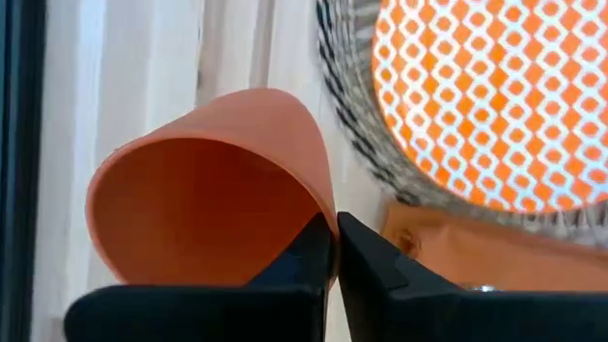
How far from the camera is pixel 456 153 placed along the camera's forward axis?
196mm

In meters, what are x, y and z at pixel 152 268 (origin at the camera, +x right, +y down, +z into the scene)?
(-0.054, 0.034, 0.109)

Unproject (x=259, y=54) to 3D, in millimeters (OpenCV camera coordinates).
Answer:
(-32, -83, 222)

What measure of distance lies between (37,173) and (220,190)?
0.643 feet

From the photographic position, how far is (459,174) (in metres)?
0.197

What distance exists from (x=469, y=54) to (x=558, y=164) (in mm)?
88

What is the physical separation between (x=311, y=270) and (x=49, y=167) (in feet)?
0.895

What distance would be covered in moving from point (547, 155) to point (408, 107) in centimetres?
9.0

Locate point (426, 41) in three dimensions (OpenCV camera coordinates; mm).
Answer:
(76, -80, 193)

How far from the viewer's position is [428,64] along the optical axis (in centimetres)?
19.4

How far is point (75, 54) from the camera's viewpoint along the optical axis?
234 mm

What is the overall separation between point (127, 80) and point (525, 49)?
270mm

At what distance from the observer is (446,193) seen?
0.217 metres

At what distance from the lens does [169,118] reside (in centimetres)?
23.2

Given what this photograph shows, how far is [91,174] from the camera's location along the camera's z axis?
0.797 ft

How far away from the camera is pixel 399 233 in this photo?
21.1 centimetres

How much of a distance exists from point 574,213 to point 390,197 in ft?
0.411

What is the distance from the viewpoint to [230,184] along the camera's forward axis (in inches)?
6.22
